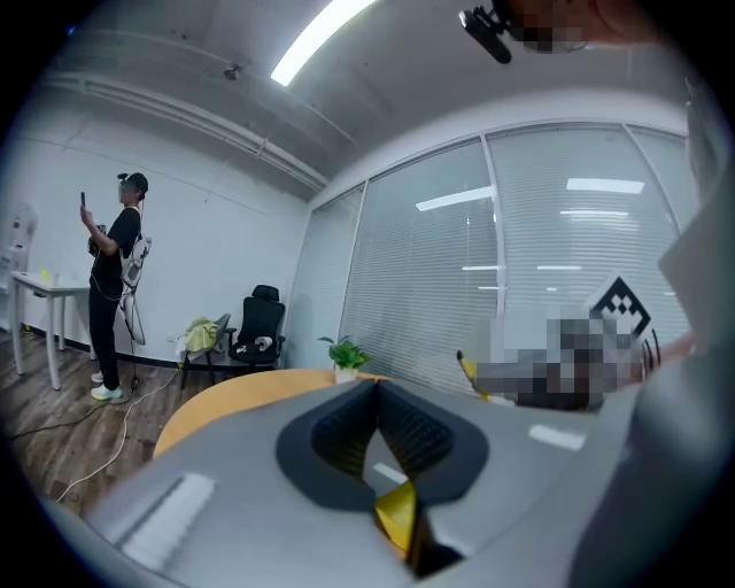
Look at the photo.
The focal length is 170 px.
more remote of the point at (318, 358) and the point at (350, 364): The point at (318, 358).
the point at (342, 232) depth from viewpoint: 1630 millimetres.
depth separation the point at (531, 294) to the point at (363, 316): 623 millimetres.
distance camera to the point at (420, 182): 1131 millimetres.
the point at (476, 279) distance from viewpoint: 786 millimetres.
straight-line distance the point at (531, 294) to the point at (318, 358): 1603 millimetres.
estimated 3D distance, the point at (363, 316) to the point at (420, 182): 1086 millimetres.
